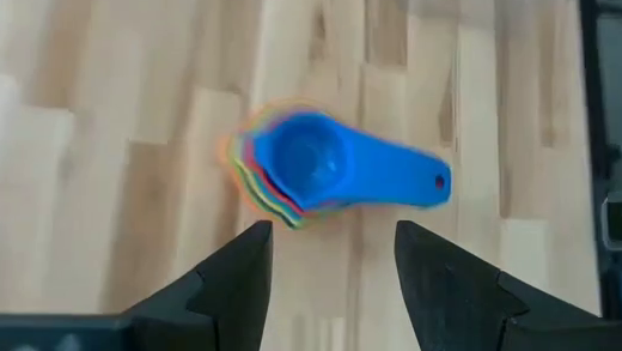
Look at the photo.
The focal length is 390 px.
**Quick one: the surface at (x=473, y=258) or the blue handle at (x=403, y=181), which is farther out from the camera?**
The blue handle at (x=403, y=181).

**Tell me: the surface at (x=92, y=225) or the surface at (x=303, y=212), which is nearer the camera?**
The surface at (x=303, y=212).

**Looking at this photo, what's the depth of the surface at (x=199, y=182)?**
Approx. 29.5 cm.

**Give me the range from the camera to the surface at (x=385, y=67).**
Approx. 34.3 cm.

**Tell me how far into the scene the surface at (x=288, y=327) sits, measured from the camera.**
Approx. 28.9 cm.

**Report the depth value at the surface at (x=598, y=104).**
Approx. 38.0 cm.

